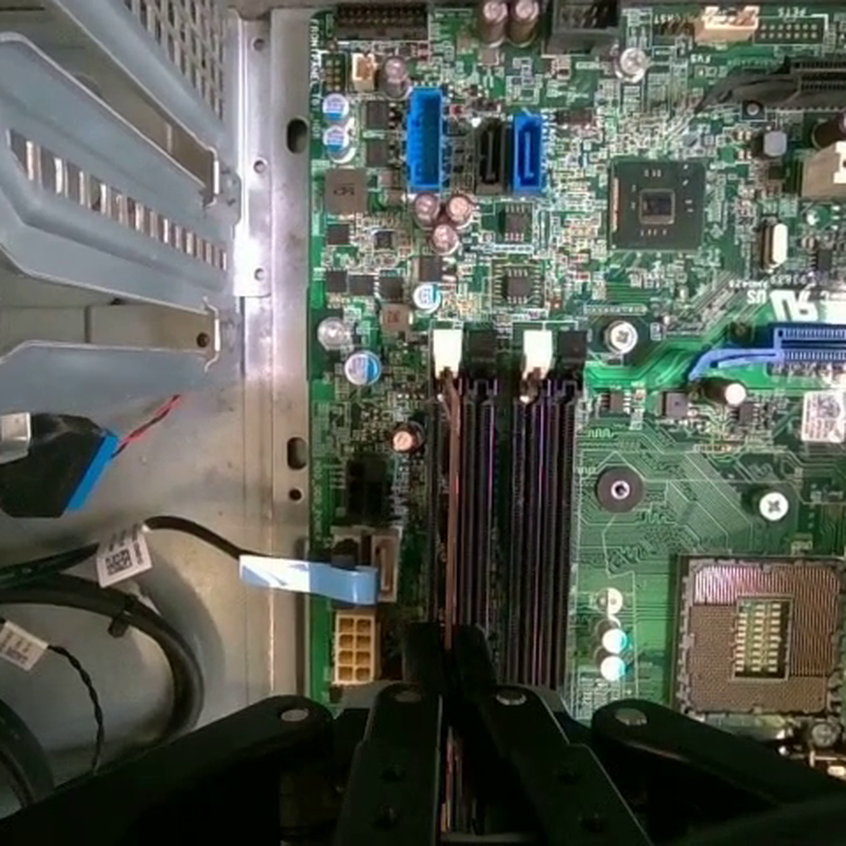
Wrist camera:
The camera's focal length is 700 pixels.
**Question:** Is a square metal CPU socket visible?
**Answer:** Yes.

